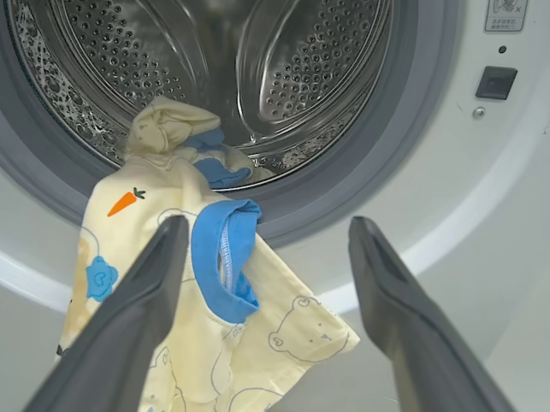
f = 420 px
Depth of the spot at pixel <526, 55> from the viewer?
0.268 m
What is the distance between the camera and the spot at pixel <102, 191>?
0.325 m
How far off is the spot at pixel <392, 146> from whoever took this picture?
0.305 m
If I drew a straight line from the spot at pixel <300, 277> to the spot at pixel <255, 285>, how long would it be?
0.041 m
Next: depth of the spot at pixel <263, 373> minus depth of the spot at pixel <496, 6>.
0.161 m
What depth would a depth sensor at the camera report for the spot at pixel <300, 277>?
0.382 m
